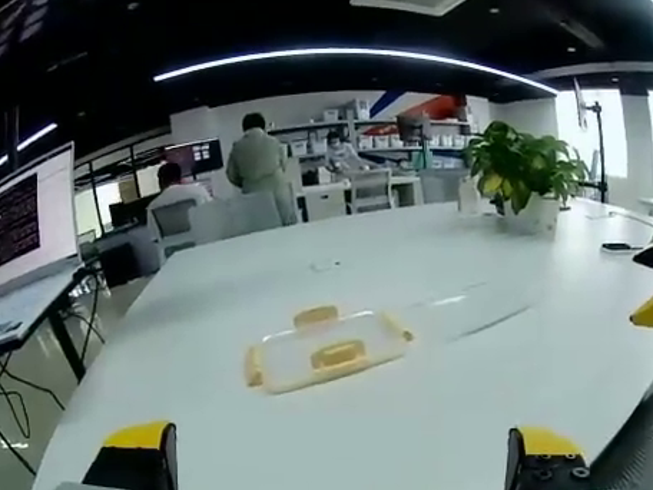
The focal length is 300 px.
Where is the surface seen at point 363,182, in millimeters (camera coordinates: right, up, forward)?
(402, 709, 3361)

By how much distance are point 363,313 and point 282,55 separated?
482.1 centimetres

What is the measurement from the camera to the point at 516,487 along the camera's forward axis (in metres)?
0.053

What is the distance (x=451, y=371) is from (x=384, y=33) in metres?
5.048

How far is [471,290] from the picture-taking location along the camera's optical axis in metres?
0.463

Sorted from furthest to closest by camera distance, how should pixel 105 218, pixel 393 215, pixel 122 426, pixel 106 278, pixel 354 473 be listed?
pixel 105 218, pixel 106 278, pixel 393 215, pixel 122 426, pixel 354 473

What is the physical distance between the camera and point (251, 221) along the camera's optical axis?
1.560 meters

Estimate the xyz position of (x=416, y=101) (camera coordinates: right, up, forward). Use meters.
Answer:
(2.070, 3.550, 6.520)

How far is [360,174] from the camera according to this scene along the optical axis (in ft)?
10.987

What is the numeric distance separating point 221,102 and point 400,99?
158.76 inches

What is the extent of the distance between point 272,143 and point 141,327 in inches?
94.81

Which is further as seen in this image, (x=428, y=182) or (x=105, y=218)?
(x=105, y=218)

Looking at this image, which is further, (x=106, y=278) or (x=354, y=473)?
(x=106, y=278)

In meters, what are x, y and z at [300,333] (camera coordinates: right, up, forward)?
(-0.037, -0.120, 0.401)

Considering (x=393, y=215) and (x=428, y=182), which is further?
(x=428, y=182)

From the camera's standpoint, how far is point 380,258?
0.685 meters

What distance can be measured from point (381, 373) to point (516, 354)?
0.163 m

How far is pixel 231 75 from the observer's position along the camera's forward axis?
5072 mm

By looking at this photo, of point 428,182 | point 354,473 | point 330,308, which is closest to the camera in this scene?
point 354,473

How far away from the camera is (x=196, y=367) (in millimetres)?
355

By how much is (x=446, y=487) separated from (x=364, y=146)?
263.79 inches

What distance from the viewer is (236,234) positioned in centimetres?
154.1

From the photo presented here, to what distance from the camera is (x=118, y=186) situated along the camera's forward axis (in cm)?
518.1
